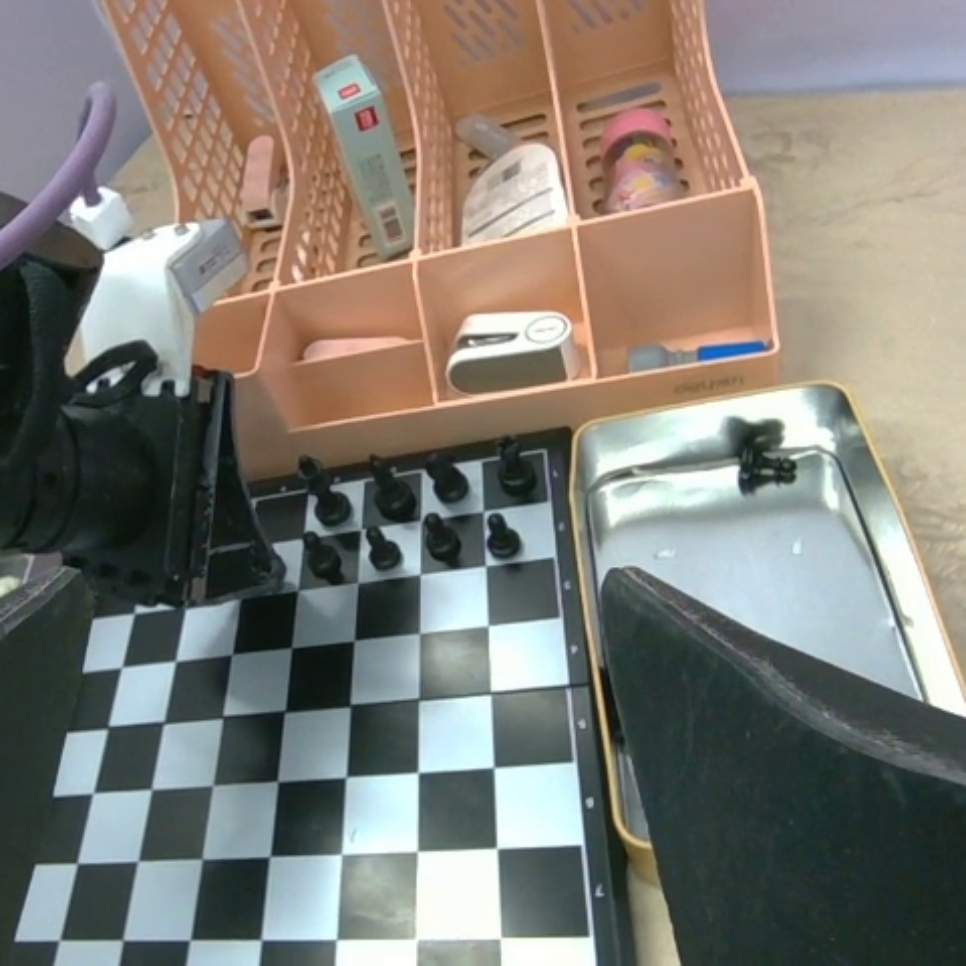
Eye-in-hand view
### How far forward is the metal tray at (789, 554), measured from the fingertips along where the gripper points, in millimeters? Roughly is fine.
133

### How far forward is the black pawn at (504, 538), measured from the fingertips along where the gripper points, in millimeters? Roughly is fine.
156

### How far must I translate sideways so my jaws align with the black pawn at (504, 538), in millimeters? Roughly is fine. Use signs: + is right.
72

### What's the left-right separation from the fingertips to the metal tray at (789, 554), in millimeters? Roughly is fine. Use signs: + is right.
190

